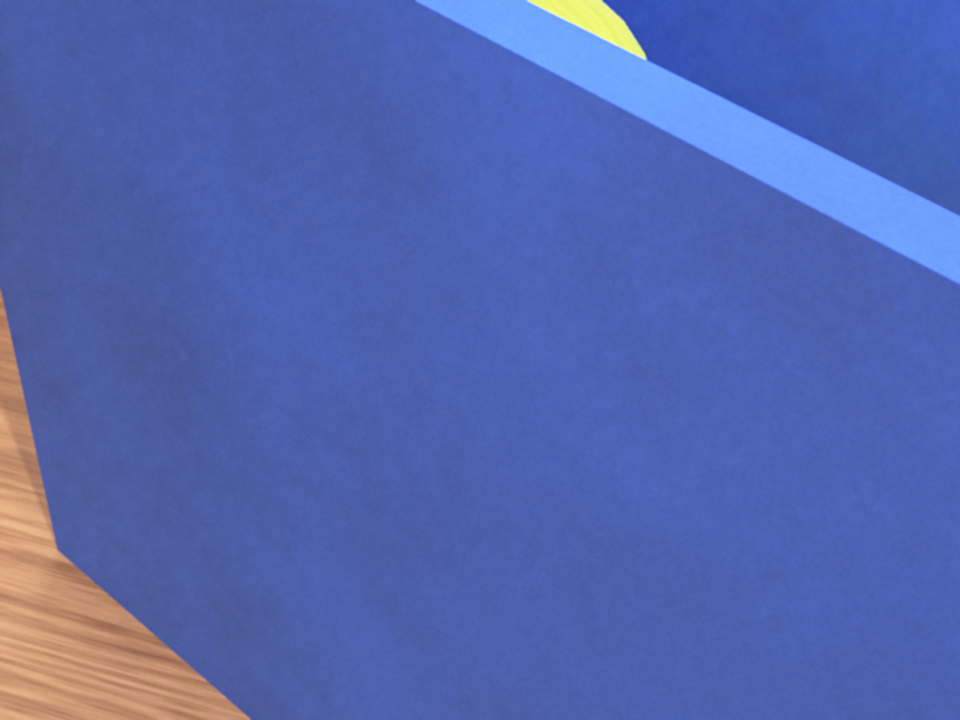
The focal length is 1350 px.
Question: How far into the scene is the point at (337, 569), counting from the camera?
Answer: The depth of the point at (337, 569) is 26.7 centimetres.

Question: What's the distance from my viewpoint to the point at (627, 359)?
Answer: In this image, the depth of the point at (627, 359) is roughly 17.9 centimetres.

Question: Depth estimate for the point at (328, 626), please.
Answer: Seen from the camera, the point at (328, 626) lies at a depth of 28.3 centimetres.

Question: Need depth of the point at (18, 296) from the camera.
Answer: The point at (18, 296) is at a depth of 30.2 centimetres.

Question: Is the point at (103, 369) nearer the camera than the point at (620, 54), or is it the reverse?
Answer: Between the point at (103, 369) and the point at (620, 54), the lens is nearest to the point at (620, 54).

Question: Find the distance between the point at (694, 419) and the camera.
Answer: From the viewpoint of this photo, the point at (694, 419) is 17.7 centimetres away.

